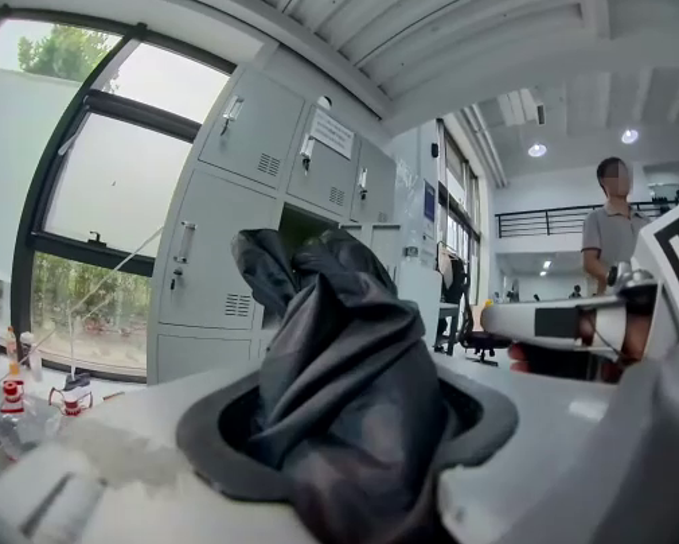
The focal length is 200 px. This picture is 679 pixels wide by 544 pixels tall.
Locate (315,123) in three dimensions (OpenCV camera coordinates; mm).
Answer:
(-99, -585, 673)

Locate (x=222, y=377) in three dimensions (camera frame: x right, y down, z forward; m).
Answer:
(-0.050, 0.046, 0.077)

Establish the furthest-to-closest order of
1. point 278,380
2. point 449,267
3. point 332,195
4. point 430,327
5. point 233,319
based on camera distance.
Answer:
point 449,267 > point 430,327 > point 332,195 > point 233,319 > point 278,380

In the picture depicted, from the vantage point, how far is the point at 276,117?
22.64 inches

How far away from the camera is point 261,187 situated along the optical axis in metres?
0.578

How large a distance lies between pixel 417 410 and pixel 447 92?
1841mm

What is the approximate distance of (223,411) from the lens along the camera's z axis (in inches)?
2.37

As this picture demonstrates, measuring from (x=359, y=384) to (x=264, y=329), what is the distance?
610 millimetres

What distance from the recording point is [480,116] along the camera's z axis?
2.810 meters

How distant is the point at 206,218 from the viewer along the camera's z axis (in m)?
0.487

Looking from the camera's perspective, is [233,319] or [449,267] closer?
[233,319]

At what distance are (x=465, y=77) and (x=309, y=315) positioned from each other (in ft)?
6.011

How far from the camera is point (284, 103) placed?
584 millimetres

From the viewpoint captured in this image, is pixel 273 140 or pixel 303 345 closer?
pixel 303 345

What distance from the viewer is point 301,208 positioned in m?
0.671

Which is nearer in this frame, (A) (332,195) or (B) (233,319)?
(B) (233,319)

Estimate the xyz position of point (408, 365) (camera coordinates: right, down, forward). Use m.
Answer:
(0.028, 0.039, 0.079)

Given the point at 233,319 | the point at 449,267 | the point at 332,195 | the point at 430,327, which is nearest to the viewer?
the point at 233,319

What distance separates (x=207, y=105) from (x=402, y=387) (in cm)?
172.6

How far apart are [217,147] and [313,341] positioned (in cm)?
65.5

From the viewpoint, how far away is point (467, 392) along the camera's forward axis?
6.6 cm

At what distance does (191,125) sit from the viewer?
903 millimetres

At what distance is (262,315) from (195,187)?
16.60 inches
